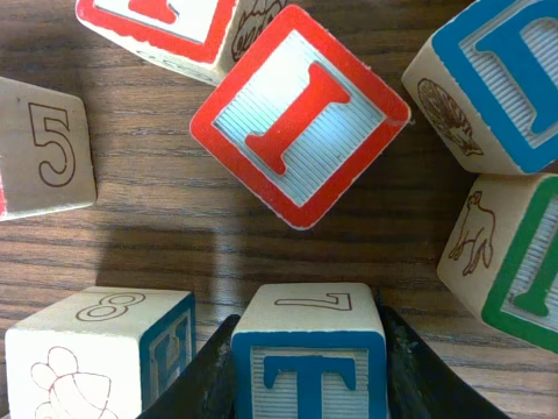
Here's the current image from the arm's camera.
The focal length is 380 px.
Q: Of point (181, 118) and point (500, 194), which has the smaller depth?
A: point (500, 194)
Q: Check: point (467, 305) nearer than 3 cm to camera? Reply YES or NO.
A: NO
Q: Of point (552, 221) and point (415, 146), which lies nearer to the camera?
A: point (552, 221)
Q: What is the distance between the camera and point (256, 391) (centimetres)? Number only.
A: 7.5
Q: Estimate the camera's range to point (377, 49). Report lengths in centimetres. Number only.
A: 9.3
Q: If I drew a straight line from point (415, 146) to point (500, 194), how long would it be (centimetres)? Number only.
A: 2.5
